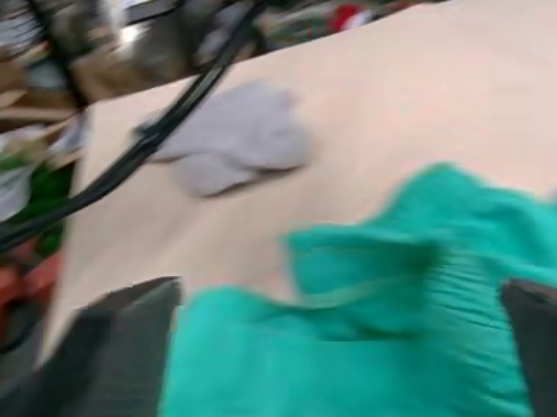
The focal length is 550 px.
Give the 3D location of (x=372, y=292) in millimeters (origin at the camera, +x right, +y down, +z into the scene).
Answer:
(41, 36, 234)

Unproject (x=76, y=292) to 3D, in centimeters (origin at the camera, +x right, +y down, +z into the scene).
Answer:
(-12.5, 5.2, 34.4)

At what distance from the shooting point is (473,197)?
263 mm

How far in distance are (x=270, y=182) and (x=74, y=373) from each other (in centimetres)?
32.6

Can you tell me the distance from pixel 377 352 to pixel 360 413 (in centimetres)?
3.0

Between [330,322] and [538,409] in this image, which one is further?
[330,322]

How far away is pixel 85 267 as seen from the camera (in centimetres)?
36.4

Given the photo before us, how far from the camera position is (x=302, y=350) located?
0.236 m

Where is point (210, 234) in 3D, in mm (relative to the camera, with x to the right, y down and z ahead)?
(-44, 18, 357)

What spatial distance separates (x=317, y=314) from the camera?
246mm

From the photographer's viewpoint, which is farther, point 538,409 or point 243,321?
point 243,321

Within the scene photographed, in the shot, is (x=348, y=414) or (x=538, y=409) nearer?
(x=538, y=409)

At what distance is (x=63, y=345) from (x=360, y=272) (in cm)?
17.8

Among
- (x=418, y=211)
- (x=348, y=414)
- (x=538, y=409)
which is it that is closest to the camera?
(x=538, y=409)

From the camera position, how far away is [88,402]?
6.2 centimetres

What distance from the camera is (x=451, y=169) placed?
0.973 ft

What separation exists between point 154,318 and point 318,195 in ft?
0.898

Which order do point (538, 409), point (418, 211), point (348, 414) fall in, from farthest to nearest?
point (418, 211), point (348, 414), point (538, 409)

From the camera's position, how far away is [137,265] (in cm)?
35.0

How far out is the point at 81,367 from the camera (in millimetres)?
66

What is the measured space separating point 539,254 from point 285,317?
0.377 ft

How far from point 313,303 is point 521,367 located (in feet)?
0.520

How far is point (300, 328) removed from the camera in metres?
0.247
